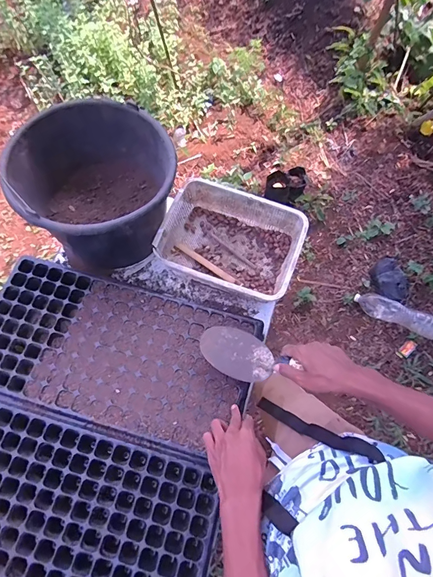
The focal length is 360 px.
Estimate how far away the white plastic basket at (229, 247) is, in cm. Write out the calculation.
Endpoints: (164, 217), (296, 263)
Physical size ≈ 30.5 cm
Apparent size = √((296 − 164)² + (263 − 217)²) = 140 px
Depth = focal length × physical size ÷ apparent size = 360 × 30.5 ÷ 140 = 78.4 cm
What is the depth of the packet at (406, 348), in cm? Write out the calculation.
Endpoints: (414, 341), (399, 357)
Physical size ≈ 8.5 cm
Apparent size = √((414 − 399)² + (357 − 341)²) = 22 px
Depth = focal length × physical size ÷ apparent size = 360 × 8.5 ÷ 22 = 139.1 cm
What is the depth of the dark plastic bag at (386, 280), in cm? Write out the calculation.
Endpoints: (389, 257), (389, 298)
Physical size ≈ 17.1 cm
Apparent size = 298 − 257 = 41 px
Depth = focal length × physical size ÷ apparent size = 360 × 17.1 ÷ 41 = 150.1 cm
